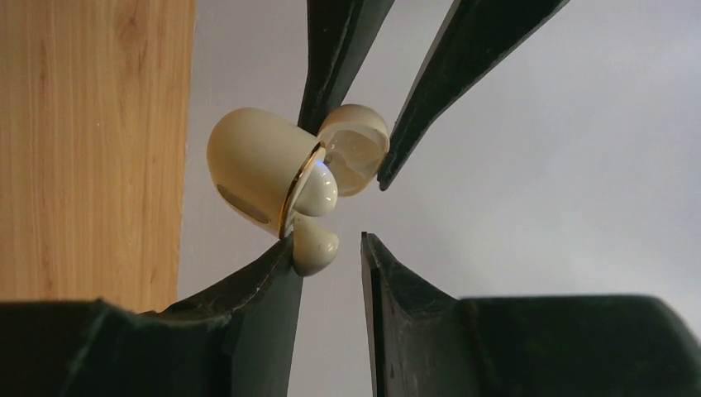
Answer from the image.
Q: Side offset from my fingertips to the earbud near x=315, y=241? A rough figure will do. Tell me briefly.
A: Roughly 5 millimeters left.
